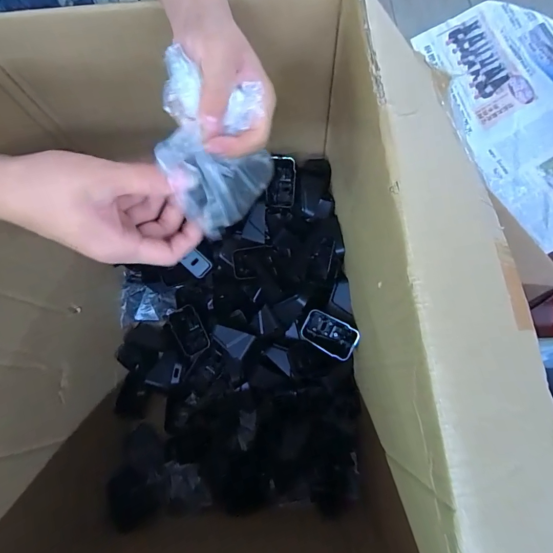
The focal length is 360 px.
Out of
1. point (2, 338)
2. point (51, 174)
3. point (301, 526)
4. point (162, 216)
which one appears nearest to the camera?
point (51, 174)

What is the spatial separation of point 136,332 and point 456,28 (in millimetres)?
911

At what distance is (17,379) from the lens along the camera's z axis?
38.8cm

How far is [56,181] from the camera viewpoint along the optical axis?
23.9 cm

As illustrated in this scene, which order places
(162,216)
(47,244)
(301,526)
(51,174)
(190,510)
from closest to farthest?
1. (51,174)
2. (162,216)
3. (47,244)
4. (190,510)
5. (301,526)

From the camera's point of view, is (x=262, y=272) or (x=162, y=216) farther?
(x=262, y=272)

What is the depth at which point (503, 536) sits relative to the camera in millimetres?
213

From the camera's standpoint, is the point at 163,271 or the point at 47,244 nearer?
the point at 47,244

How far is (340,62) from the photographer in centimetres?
37.6

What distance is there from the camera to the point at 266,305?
0.54 metres

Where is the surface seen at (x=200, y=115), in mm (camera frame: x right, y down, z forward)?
(-53, -114, 258)

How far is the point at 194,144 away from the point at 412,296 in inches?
7.02

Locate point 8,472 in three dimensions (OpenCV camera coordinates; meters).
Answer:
(-0.256, 0.188, 0.366)

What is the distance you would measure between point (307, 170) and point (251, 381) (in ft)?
1.06

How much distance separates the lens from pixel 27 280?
406 mm

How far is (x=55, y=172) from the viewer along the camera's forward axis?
239 mm

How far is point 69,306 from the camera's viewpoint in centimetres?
48.6

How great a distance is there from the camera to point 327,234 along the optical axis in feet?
1.67

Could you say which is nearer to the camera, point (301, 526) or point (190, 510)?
point (190, 510)

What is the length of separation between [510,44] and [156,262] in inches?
37.13

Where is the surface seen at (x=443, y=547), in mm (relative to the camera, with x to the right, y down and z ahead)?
(102, 165, 223)

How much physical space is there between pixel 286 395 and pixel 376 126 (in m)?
0.36

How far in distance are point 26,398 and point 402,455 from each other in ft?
1.25
